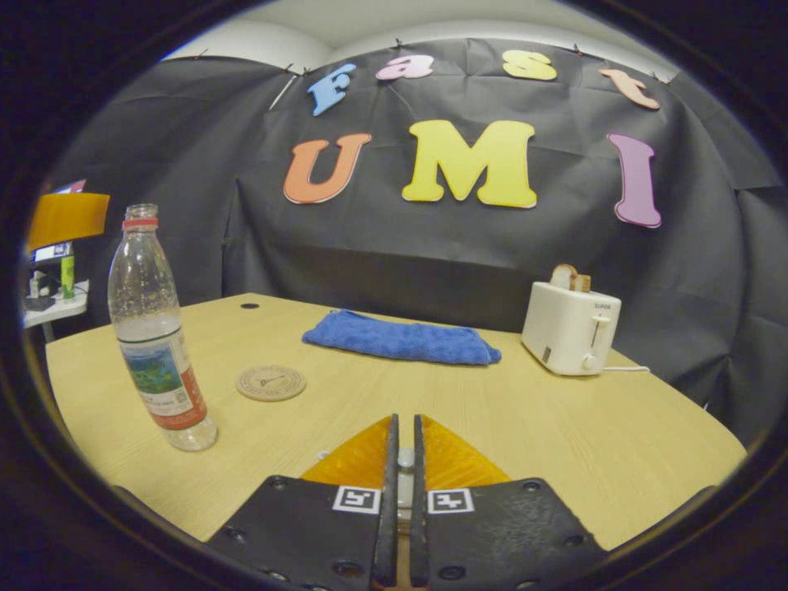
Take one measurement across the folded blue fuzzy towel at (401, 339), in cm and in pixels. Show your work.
Physical size ≈ 34.9 cm
Edges: (315, 326), (500, 354)
Size in the image = √((500 − 315)² + (354 − 326)²) = 187 px
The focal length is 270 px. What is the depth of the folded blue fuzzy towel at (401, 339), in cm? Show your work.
Distance from the camera = focal length × physical size ÷ size in the image = 270 × 34.9 ÷ 187 = 50.4 cm
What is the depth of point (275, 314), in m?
0.618
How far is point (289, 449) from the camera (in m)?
0.193
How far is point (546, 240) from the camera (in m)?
0.603
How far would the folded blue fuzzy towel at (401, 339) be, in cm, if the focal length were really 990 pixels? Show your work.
Distance from the camera = focal length × physical size ÷ size in the image = 990 × 34.9 ÷ 187 = 184.8 cm
